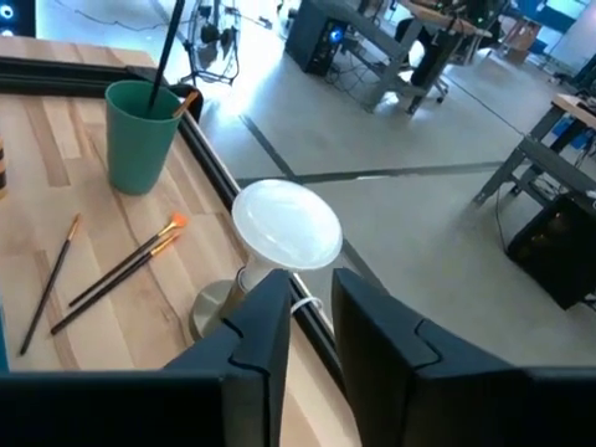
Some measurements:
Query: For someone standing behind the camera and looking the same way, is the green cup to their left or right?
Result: Left.
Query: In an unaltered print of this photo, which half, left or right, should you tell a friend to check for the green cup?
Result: Left.
